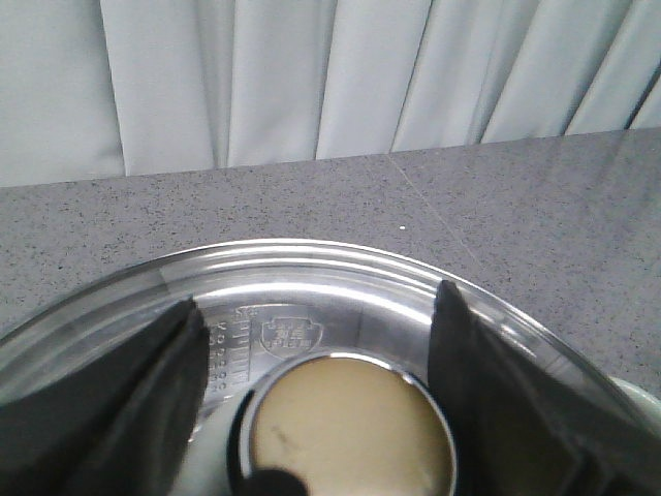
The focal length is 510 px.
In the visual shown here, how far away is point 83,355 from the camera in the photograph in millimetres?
173

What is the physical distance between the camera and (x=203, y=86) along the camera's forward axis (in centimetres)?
44.0

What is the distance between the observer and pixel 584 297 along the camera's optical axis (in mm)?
431

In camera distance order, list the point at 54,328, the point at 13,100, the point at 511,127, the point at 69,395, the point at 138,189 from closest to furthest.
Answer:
the point at 69,395 → the point at 54,328 → the point at 13,100 → the point at 138,189 → the point at 511,127

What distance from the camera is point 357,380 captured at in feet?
0.338

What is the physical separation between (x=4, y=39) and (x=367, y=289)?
32.5cm

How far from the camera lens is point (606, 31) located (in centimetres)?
58.4

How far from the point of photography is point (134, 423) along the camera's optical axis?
75 mm

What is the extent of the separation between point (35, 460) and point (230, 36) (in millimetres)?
416

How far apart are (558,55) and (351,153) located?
261 mm

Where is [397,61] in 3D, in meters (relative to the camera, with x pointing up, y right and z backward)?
(0.160, 0.064, -0.498)

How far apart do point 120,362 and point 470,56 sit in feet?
1.722

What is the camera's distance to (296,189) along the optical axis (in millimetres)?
494

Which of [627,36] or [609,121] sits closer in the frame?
[627,36]

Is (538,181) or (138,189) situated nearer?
(138,189)

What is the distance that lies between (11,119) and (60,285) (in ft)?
0.467

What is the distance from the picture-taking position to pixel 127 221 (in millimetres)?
420

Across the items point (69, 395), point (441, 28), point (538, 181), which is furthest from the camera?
point (538, 181)

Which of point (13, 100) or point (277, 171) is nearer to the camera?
point (13, 100)

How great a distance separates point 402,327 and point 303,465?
12.6cm

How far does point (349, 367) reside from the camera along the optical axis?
0.345 feet

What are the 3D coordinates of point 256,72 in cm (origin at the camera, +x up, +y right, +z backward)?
(13.5, -6.7, -45.2)

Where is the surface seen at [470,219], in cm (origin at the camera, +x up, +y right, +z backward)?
(0.5, 13.6, -49.6)
